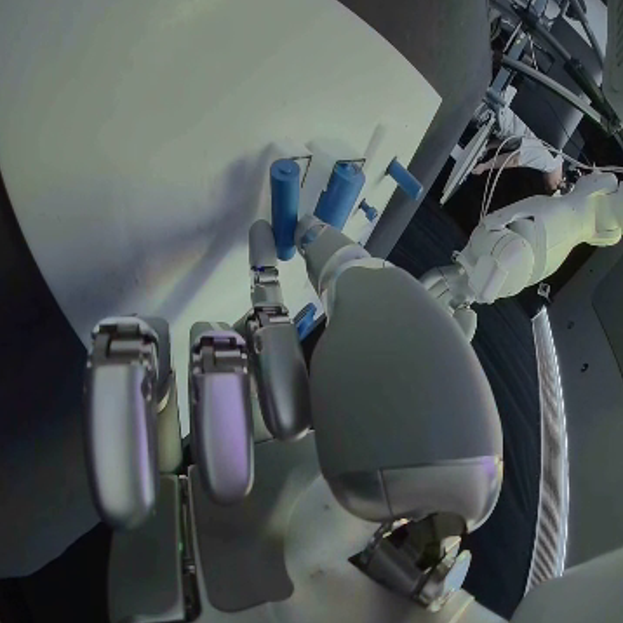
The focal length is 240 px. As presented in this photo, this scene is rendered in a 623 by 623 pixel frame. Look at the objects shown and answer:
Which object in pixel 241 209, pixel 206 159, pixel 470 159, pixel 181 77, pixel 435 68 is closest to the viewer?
pixel 181 77

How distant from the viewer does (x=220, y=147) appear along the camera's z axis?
0.282 feet

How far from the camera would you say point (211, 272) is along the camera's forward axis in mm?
136

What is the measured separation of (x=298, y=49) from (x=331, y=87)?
0.04 m

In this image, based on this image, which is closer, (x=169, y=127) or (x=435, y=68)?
(x=169, y=127)

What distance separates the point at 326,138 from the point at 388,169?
0.12 metres

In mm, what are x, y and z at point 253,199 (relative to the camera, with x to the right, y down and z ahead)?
(-33, -50, 123)

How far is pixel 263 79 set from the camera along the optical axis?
3.07 inches

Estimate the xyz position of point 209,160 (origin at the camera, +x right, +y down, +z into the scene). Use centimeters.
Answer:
(-4.4, -5.1, 8.6)

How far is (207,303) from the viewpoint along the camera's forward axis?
15.5 centimetres

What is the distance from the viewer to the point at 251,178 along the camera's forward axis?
0.11 metres

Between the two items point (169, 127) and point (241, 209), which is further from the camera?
point (241, 209)

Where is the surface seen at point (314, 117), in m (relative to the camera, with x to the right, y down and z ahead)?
(0.002, -0.087, 0.114)

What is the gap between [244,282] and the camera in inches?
6.94

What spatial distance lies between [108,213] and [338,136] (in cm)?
13.9

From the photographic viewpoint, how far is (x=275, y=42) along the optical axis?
0.07m

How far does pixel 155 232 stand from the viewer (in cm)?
8.7

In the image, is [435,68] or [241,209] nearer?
[241,209]

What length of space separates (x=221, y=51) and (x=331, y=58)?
0.06 meters

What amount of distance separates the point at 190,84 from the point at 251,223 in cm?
8.0

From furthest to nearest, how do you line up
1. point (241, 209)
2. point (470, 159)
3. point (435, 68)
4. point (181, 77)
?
point (470, 159) > point (435, 68) > point (241, 209) > point (181, 77)

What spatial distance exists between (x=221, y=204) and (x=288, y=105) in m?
0.05

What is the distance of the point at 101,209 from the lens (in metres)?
0.06
